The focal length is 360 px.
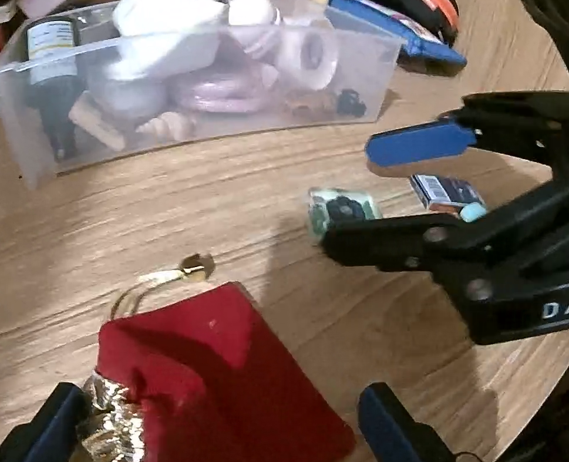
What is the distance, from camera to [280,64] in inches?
7.88

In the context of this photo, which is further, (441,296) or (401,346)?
(441,296)

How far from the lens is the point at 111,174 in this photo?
0.186 meters

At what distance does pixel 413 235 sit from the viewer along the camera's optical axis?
0.380 ft

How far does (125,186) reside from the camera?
0.590ft

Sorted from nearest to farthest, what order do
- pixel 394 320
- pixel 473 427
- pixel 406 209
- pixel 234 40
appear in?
1. pixel 473 427
2. pixel 394 320
3. pixel 234 40
4. pixel 406 209

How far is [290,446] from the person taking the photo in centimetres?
9.7

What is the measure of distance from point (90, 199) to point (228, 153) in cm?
8.4

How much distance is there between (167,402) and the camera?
0.088 m

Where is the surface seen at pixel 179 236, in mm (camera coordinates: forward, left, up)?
(159, 47, -2)

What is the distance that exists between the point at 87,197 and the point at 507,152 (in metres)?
0.212

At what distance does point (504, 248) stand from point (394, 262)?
0.129ft

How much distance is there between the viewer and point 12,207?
0.159 meters

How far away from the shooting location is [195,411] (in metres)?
0.088

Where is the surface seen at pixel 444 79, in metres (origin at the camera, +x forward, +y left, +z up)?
(0.424, -0.221, 0.208)

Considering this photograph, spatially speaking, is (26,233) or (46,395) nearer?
(46,395)

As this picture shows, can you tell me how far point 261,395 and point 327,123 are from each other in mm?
200

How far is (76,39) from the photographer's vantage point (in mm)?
172

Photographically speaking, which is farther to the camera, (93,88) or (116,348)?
(93,88)

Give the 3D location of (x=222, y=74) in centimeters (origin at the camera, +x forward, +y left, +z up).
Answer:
(18.8, 3.1, 8.9)

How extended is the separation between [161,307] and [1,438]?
0.261ft

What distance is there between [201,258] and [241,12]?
0.176 meters

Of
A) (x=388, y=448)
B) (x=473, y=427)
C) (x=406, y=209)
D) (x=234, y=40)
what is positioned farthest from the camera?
(x=406, y=209)
